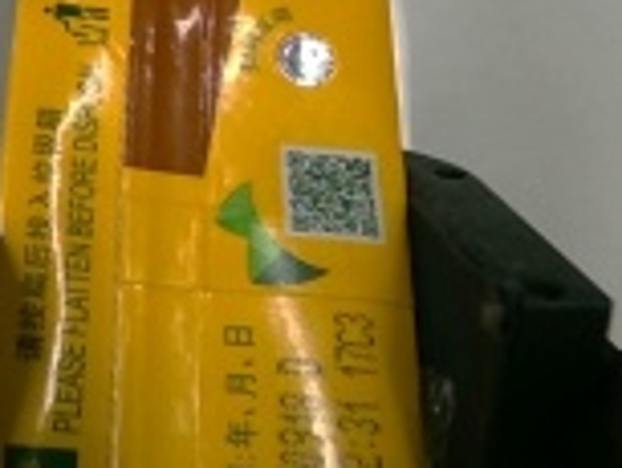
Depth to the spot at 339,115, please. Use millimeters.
Roughly 91 millimeters from the viewpoint.

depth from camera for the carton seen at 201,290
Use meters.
The depth is 0.083 meters.

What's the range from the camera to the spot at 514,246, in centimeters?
About 8.3 centimeters.

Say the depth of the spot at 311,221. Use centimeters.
I'd say 8.7 centimeters.

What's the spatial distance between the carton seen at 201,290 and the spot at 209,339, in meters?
They're about 0.005 meters apart.

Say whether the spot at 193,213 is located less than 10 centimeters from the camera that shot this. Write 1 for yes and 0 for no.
1

